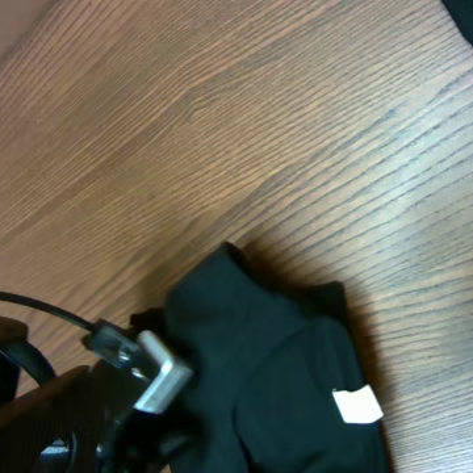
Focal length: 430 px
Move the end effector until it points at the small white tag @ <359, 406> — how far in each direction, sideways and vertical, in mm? Right: 42 millimetres, down: 175 millimetres.
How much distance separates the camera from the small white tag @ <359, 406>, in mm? ~314 millimetres.
